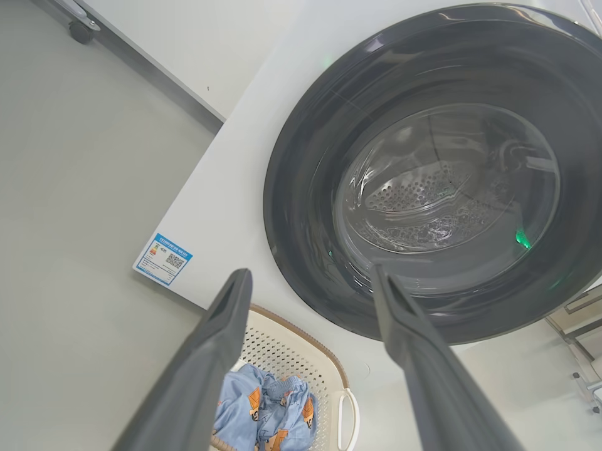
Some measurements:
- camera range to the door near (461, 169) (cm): 43.6
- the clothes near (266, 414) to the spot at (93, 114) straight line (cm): 77.2
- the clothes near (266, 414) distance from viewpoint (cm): 49.4
